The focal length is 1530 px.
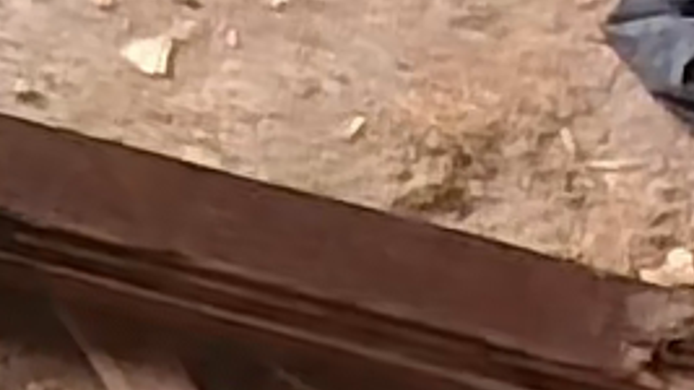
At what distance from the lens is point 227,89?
68.3 cm

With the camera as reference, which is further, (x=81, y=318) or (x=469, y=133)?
(x=469, y=133)

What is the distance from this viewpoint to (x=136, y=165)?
1.871ft

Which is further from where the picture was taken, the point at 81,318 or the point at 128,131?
the point at 128,131

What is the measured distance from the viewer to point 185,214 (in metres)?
0.559

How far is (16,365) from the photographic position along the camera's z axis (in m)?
0.609

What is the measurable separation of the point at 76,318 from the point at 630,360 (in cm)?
21.5

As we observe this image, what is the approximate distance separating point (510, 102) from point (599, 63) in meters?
0.048

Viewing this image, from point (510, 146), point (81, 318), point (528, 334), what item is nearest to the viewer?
point (528, 334)

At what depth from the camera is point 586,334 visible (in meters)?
0.545

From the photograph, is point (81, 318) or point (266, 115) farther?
point (266, 115)

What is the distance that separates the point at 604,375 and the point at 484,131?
0.531 ft

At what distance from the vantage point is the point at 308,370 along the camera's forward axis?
607mm

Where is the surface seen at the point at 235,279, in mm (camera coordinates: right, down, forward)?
(-40, 30, 554)

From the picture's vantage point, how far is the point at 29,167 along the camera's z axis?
56.5 centimetres

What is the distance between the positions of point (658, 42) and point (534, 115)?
0.064 meters

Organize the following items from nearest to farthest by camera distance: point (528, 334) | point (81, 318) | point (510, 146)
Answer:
1. point (528, 334)
2. point (81, 318)
3. point (510, 146)

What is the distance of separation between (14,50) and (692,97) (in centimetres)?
30.0

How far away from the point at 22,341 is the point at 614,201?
10.04 inches

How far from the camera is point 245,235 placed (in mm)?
557

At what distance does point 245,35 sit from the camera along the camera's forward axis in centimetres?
70.0

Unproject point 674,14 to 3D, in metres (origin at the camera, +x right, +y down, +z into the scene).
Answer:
(0.142, -0.078, 0.660)

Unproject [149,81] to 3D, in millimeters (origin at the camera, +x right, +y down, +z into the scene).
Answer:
(-88, -50, 685)
